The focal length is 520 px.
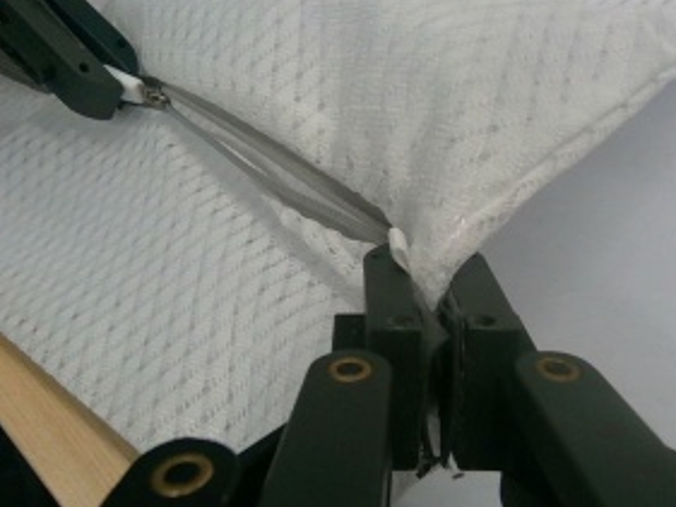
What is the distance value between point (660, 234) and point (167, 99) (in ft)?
0.55

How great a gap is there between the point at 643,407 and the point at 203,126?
0.16m

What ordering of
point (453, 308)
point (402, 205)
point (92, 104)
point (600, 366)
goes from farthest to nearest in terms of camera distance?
1. point (92, 104)
2. point (600, 366)
3. point (402, 205)
4. point (453, 308)

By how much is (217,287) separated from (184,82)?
2.80 inches

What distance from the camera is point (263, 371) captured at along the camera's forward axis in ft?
0.47

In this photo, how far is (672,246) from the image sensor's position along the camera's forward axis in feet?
0.48

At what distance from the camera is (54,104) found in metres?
0.21

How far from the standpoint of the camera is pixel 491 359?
75mm

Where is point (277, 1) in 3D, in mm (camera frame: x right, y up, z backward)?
(-19, 83, -173)

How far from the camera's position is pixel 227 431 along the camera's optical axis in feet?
0.46

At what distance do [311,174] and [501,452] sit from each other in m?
0.10

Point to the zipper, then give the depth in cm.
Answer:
(263, 159), 16.8 cm

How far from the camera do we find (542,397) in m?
0.06

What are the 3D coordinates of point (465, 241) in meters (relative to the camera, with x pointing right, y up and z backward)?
(0.024, 0.002, -0.098)

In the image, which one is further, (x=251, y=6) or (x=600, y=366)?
(x=251, y=6)

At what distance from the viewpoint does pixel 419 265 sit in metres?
0.10

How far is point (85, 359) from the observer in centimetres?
17.2

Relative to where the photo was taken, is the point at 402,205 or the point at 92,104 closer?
the point at 402,205
